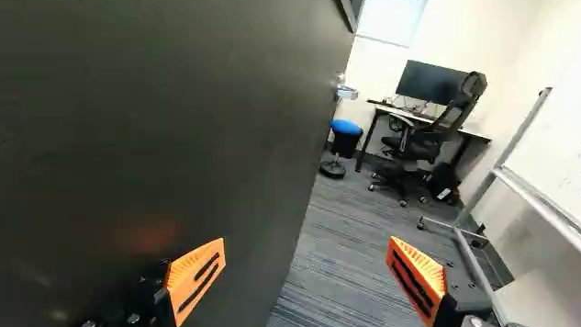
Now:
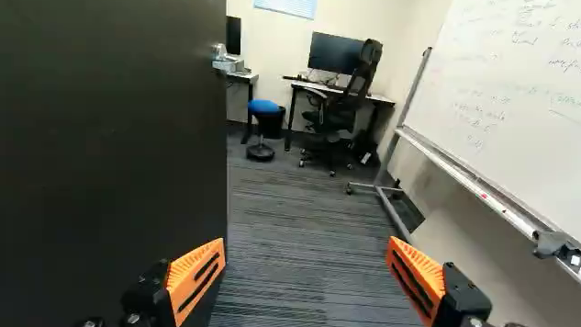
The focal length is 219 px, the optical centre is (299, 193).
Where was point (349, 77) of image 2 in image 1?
[442, 107]
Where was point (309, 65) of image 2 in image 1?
[397, 91]
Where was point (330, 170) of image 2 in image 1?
[402, 200]
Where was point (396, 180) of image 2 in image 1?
[481, 226]
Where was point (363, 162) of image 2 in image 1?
[439, 197]
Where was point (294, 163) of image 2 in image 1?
[364, 186]
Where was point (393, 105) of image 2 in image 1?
[488, 141]
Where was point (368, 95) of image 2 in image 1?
[460, 128]
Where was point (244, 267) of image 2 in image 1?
[306, 279]
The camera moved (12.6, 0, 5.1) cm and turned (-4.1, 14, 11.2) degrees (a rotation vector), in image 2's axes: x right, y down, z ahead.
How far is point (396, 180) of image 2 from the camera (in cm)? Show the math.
In image 1: (481, 226)
Lens distortion: small
Corrected for the turn = (481, 226) rotated by (4.1, -14, -11.2) degrees = (405, 181)
Shift in x = 405 − 396 = 9 px, too small to triangulate
Estimated depth ≈ 227.9 cm
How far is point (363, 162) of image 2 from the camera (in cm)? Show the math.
In image 1: (439, 197)
Lens distortion: small
Corrected for the turn = (439, 197) rotated by (4.1, -14, -11.2) degrees = (370, 162)
Shift in x = 370 − 363 = 7 px, too small to triangulate
Estimated depth ≈ 272.1 cm
